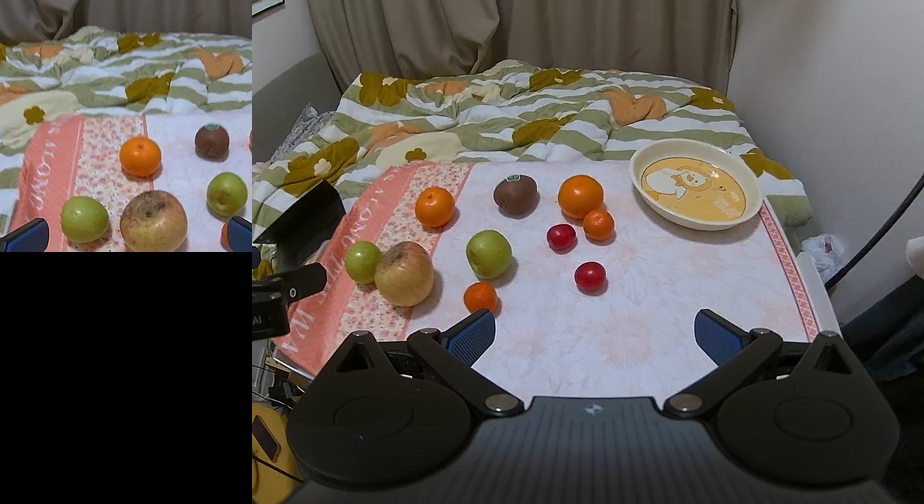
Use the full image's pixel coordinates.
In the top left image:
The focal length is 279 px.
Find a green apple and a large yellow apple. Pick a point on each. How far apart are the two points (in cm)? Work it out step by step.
Green apple: pixel (85, 217), depth ≈ 29.2 cm
Large yellow apple: pixel (153, 223), depth ≈ 26.6 cm
Gap across the image ≈ 7.2 cm
Depth gap = 29.2 − 26.6 = 2.6 cm
Total distance = √(gap across the image² + depth gap²) = √(7.2² + 2.6²) = 7.7 cm
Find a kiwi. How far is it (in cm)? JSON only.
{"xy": [211, 143], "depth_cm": 39.5}
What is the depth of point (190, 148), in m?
0.434
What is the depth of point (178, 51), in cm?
115.6
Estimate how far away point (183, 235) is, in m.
0.275
